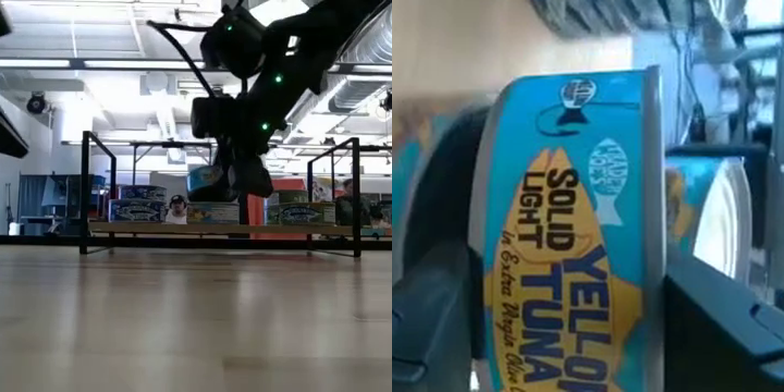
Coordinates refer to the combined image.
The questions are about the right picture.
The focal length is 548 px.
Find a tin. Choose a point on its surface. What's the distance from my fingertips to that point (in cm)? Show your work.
Where the fingertips would meet: pixel (564, 259), depth ≈ 10.9 cm
Tin: pixel (570, 261), depth ≈ 8.8 cm
Ahead = object depth - fingertip depth = 8.8 - 10.9 = -2.1 cm
Right of the fingertips ≈ -0.1 cm
Down from the fingertips ≈ -0.3 cm
Distance = √(ahead² + right² + down²) = √((-2.1)² + (-0.1)² + (-0.3)²) = 2.1 cm
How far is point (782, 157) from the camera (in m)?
2.596
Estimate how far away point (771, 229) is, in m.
2.544
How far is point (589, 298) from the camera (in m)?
0.087
